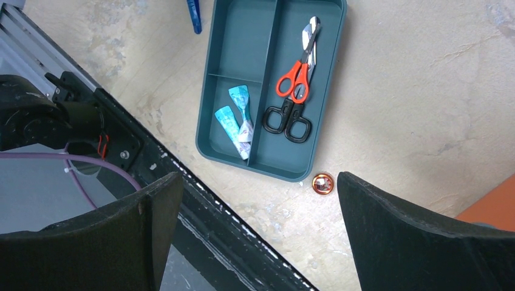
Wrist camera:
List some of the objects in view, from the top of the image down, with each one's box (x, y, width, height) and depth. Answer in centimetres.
1. teal divided tray: [196, 0, 151, 182]; 33.4 cm
2. orange-handled scissors: [276, 24, 44, 80]; 31.4 cm
3. light blue packet: [228, 85, 25, 57]; 34.0 cm
4. black-handled scissors: [263, 96, 49, 47]; 32.4 cm
5. light blue packet: [215, 106, 35, 54]; 35.4 cm
6. small round copper object: [312, 173, 22, 22]; 32.2 cm

